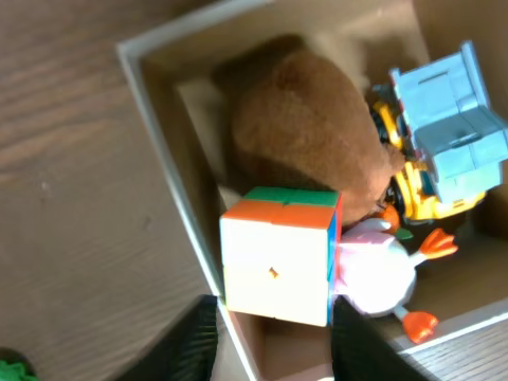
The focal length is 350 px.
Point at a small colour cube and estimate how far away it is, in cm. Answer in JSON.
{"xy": [280, 227], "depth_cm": 14.6}
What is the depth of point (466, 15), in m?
0.184
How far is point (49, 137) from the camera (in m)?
0.256
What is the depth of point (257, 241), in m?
0.150
